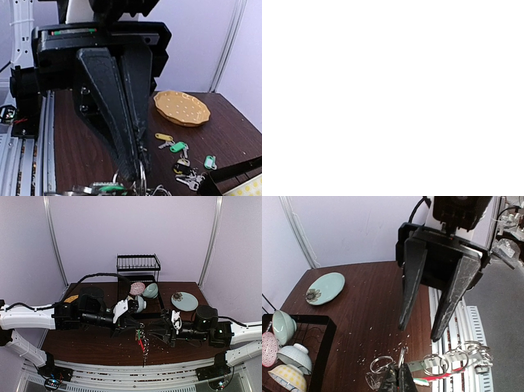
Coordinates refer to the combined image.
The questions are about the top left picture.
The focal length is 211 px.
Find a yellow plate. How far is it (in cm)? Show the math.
Position in the image: (181, 107)
Edges: (153, 99), (209, 118)
Apparent span = √((209 − 153)² + (118 − 99)²) = 59 px
Actual span ≈ 19.1 cm
Depth = focal length × actual span ÷ apparent span = 211 × 19.1 ÷ 59 = 68.3 cm
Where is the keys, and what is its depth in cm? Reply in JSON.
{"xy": [177, 147], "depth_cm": 52.6}
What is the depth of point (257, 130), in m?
0.678
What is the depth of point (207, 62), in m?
0.859
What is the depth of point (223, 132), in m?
0.631
